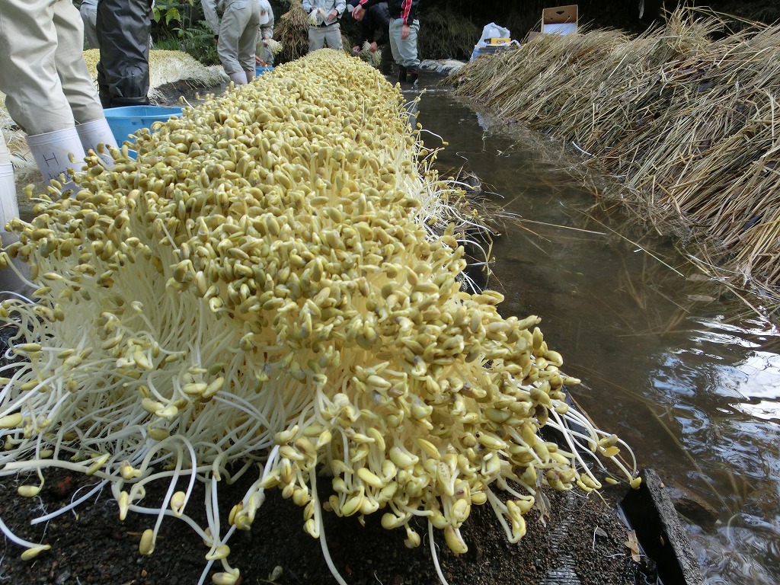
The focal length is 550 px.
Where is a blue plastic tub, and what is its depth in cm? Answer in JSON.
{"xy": [136, 119], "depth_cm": 268.9}
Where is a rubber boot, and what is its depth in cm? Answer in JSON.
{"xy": [58, 155], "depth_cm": 206.1}
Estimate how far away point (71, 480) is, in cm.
113.8
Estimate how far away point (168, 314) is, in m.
1.252
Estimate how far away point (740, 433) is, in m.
1.581
